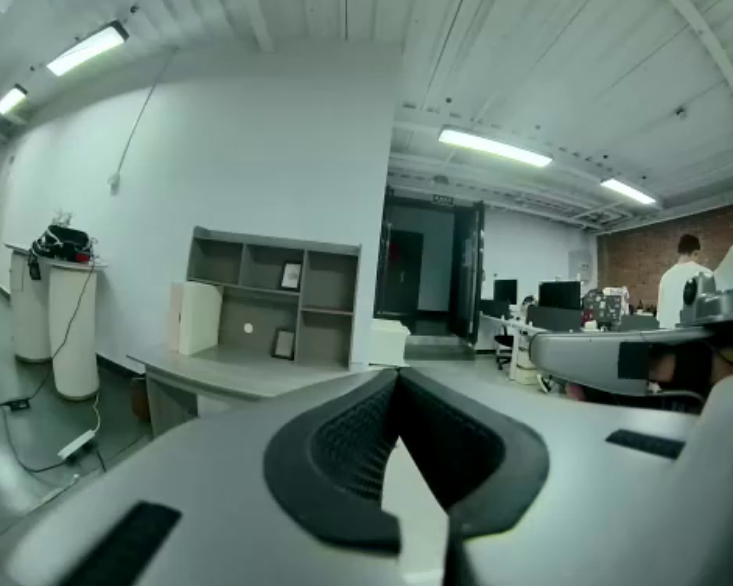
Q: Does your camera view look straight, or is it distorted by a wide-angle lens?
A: Distorted by a wide-angle lens
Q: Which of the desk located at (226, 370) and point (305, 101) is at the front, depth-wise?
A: the desk located at (226, 370)
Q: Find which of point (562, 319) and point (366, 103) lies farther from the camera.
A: point (562, 319)
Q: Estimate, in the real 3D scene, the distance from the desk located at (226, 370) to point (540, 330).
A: 2830 millimeters
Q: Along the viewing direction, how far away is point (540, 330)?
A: 2240 millimeters
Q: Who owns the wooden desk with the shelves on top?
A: I can't tell from a photo.
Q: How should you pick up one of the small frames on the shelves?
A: Grip it gently by its edges and lift it clear of the shelf without squeezing the front.
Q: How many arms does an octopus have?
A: Eight arms
